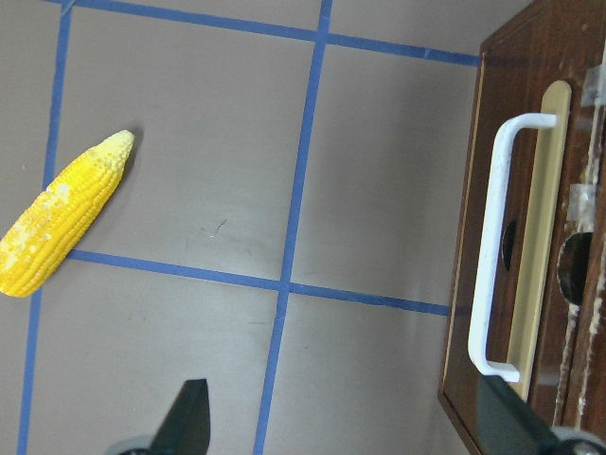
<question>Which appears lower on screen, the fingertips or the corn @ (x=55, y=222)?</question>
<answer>The fingertips</answer>
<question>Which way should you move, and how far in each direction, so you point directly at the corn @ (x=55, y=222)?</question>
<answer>Left by 9.2 in, then up by 1.5 in</answer>
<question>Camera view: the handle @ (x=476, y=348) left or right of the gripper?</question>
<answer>Right</answer>
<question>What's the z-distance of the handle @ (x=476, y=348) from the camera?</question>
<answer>11.0 in</answer>
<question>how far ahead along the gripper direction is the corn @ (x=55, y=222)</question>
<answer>9.0 in</answer>
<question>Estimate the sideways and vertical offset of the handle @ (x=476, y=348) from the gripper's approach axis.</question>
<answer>Right by 3.8 in, then down by 1.2 in</answer>
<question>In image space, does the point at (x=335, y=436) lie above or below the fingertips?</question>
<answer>Below</answer>
